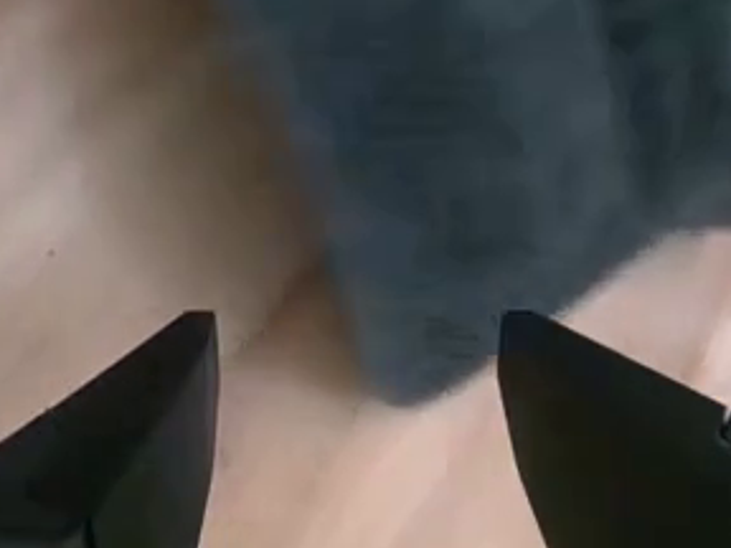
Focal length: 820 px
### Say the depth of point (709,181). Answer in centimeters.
The camera is 18.9 cm from point (709,181).

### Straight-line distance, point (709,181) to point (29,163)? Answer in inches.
The distance is about 5.7 in.

